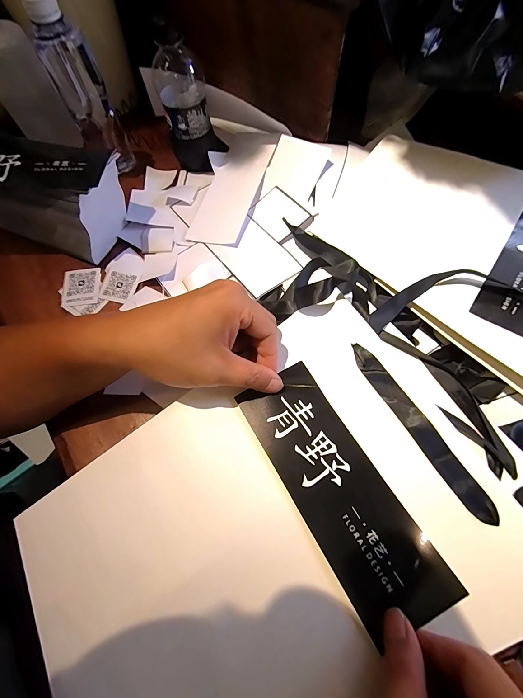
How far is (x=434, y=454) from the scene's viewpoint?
0.795 ft

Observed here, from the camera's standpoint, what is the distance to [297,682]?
202 mm

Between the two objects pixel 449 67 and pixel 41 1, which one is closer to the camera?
pixel 41 1

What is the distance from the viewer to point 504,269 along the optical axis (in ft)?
1.070

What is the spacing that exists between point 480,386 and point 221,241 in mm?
333

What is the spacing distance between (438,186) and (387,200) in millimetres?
68

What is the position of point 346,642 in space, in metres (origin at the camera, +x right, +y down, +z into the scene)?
(0.058, 0.199, 0.203)

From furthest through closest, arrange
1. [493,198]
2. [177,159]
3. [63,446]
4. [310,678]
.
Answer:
[177,159] → [493,198] → [63,446] → [310,678]

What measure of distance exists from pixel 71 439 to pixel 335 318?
299 mm

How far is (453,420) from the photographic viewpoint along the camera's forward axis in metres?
0.261

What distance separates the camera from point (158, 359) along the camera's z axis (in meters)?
0.215

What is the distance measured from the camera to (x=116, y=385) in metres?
0.319

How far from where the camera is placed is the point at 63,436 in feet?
1.028

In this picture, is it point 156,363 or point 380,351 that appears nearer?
point 156,363

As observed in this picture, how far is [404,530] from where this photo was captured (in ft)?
0.721

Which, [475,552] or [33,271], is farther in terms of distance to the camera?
[33,271]

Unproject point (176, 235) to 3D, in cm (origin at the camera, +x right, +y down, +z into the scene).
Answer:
(-11.3, -15.1, 39.9)

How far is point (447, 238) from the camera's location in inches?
13.75

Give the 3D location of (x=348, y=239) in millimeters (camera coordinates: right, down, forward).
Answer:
(106, -134, 367)

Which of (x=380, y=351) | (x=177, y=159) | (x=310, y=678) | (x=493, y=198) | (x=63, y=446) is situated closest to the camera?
(x=310, y=678)

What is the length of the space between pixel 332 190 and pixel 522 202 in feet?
0.736

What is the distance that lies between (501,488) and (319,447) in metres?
0.142

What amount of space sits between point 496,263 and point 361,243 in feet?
0.477
